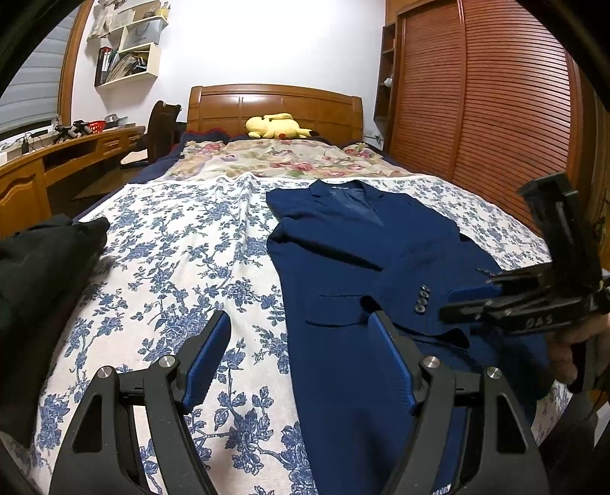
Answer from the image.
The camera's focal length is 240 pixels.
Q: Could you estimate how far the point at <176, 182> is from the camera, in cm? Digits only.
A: 61.4
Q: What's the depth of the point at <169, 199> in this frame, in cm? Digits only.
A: 49.7
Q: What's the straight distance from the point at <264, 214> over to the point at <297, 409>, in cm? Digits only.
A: 37.6
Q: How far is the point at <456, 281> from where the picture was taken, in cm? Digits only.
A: 28.6
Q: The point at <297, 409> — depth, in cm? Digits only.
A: 13.7
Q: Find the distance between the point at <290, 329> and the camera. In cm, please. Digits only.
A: 20.7
